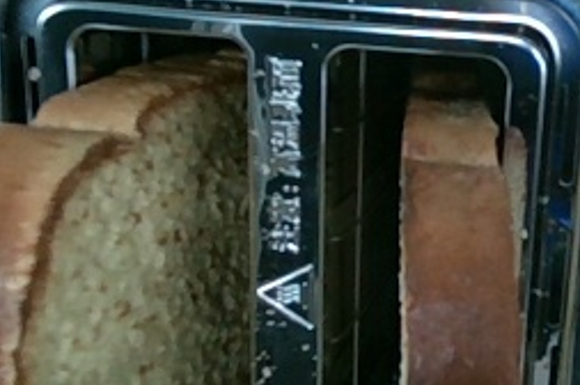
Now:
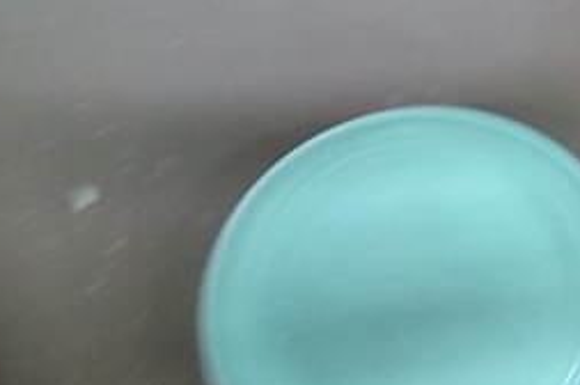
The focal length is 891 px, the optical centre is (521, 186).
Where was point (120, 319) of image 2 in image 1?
out of view
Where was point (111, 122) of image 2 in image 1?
out of view
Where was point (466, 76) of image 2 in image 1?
out of view
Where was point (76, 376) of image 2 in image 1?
out of view
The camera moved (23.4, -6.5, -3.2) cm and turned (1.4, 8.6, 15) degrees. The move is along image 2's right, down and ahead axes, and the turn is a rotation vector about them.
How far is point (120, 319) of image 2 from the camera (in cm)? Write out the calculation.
Match in image 1: out of view, so can't triangulate
Depth: about 41.0 cm
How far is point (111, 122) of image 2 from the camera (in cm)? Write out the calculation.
Match in image 1: out of view, so can't triangulate
Depth: about 39.1 cm
